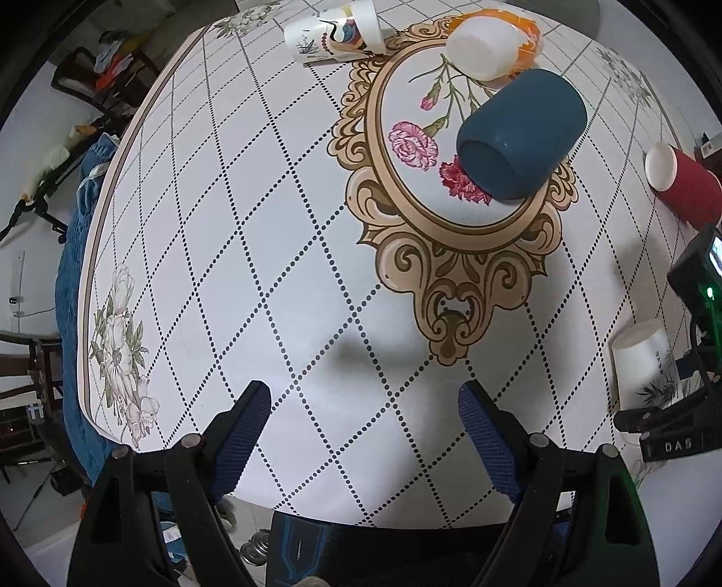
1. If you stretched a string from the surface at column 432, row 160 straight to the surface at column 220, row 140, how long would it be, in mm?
Around 200 mm, point to point.
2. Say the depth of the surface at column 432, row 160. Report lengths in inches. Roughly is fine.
Looks like 7 in.
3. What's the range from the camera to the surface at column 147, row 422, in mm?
The depth is 204 mm.
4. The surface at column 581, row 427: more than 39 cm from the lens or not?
No
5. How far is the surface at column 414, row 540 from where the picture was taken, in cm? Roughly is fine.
It's 17 cm away.
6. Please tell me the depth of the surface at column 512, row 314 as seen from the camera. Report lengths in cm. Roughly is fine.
18 cm.
